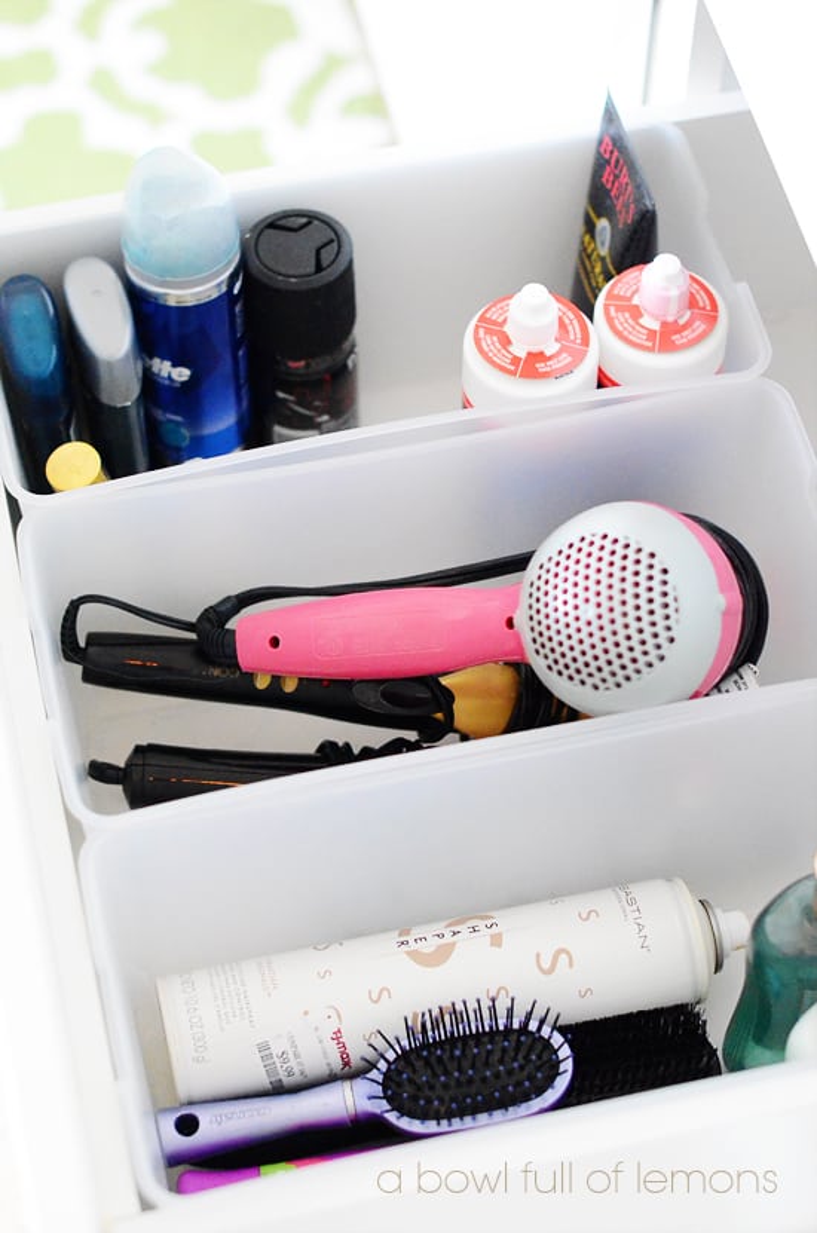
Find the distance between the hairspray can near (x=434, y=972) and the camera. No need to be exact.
about 0.95 m
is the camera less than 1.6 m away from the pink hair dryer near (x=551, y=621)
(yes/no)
yes
